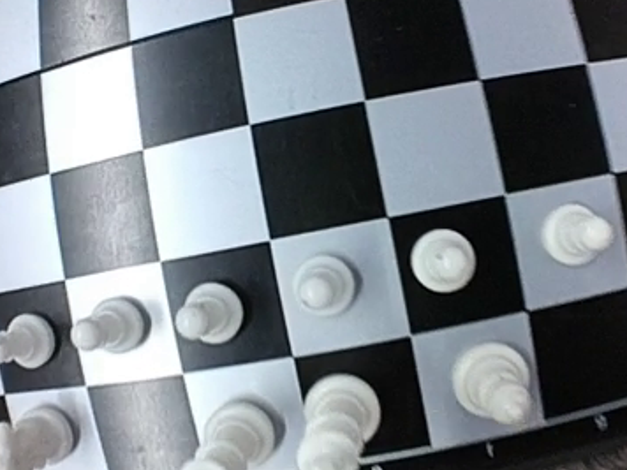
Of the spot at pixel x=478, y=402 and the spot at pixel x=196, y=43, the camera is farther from the spot at pixel x=196, y=43.
